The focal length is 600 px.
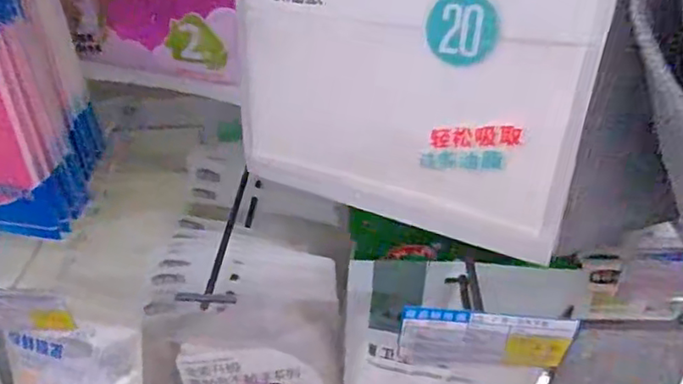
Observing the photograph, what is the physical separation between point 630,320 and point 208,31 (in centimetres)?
39.9

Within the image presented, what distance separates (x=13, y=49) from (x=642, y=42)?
13.94 inches

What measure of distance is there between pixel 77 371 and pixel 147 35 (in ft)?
1.01

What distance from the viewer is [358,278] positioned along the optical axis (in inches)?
18.07

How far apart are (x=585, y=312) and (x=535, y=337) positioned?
15.5cm

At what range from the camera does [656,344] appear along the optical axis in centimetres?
52.7

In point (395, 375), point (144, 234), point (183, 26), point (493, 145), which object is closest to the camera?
point (493, 145)

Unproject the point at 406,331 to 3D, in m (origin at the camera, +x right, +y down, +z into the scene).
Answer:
(0.038, 0.087, 0.374)

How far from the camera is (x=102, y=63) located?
1.497 feet

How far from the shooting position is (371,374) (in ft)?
1.65

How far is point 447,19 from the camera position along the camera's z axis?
32.7 centimetres

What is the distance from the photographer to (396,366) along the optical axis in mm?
492

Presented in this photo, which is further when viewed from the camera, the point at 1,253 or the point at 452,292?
the point at 1,253

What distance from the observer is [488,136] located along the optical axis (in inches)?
13.38

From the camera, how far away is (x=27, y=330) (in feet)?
1.62

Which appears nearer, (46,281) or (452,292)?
(452,292)

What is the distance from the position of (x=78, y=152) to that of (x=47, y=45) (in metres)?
0.08

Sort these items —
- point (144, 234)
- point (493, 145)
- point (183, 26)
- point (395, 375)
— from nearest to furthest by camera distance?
point (493, 145) → point (183, 26) → point (395, 375) → point (144, 234)

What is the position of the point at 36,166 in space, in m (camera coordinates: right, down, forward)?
(-0.208, -0.018, 0.387)

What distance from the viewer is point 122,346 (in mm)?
495

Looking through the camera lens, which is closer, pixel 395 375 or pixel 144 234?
pixel 395 375

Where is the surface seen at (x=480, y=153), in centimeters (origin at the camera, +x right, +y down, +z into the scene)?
(7.2, -1.9, 34.5)

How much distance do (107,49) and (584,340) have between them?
1.478 ft
